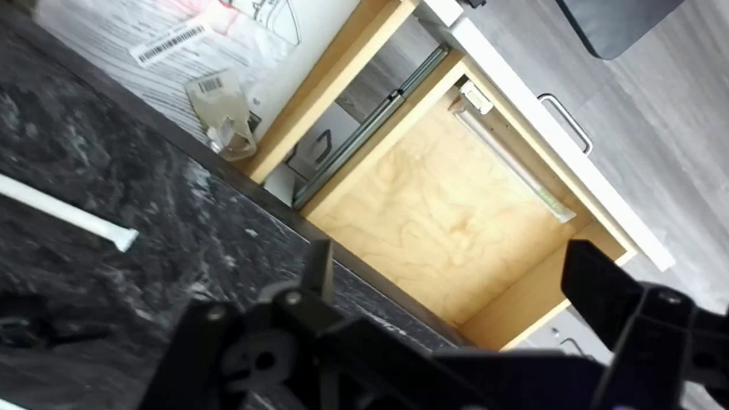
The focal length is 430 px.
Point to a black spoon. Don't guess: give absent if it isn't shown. absent
